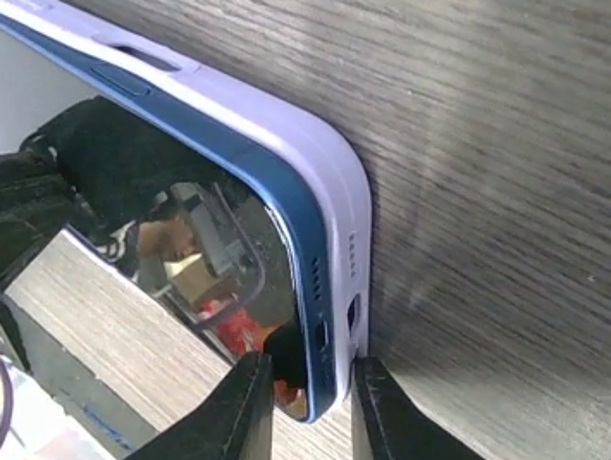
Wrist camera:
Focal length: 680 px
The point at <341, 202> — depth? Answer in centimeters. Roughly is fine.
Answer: The point at <341, 202> is at a depth of 11 centimeters.
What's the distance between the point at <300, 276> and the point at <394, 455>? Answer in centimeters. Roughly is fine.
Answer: A straight line from the point at <300, 276> to the point at <394, 455> would be 4 centimeters long.
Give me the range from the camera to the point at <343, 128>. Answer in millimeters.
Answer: The distance from the camera to the point at <343, 128> is 116 millimeters.
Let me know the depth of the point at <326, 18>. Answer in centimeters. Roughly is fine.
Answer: The estimated depth of the point at <326, 18> from the camera is 11 centimeters.
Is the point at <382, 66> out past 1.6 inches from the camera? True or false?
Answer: true
